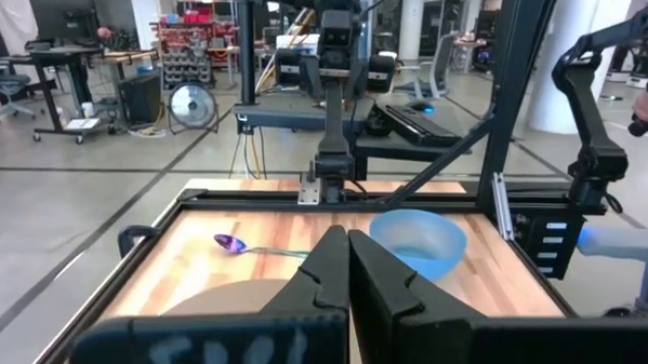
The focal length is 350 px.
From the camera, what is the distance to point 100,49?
9.112 ft

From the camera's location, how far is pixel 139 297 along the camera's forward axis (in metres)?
0.550

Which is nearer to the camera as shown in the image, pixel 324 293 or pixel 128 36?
pixel 324 293

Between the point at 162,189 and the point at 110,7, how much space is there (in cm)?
249.4

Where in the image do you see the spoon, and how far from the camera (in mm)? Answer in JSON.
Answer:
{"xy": [242, 247], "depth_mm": 664}

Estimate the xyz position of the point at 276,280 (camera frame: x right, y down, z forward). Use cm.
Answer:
(-8.0, 16.5, 58.7)

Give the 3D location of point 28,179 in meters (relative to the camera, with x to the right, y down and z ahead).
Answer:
(-1.965, -0.014, 2.276)

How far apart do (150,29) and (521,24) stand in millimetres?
3923

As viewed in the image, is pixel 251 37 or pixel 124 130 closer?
pixel 251 37

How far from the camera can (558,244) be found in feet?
2.672

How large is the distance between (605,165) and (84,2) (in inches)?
130.19

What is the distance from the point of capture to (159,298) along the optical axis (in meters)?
0.549

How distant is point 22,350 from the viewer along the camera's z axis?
1.192 m

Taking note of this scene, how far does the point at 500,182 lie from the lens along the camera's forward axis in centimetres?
74.8

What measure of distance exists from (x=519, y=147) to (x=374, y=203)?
8.379 feet

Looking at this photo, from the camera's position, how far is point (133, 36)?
3632mm

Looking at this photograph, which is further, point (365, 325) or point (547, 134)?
point (547, 134)

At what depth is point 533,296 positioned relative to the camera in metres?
0.567
